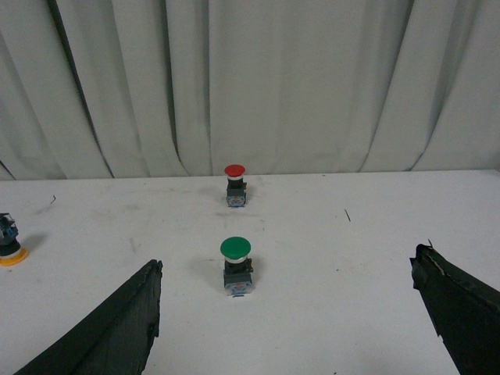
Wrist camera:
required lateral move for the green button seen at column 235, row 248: Left
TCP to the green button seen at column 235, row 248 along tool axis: 221 millimetres
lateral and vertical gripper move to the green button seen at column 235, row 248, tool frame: 27 millimetres left, then 183 millimetres down
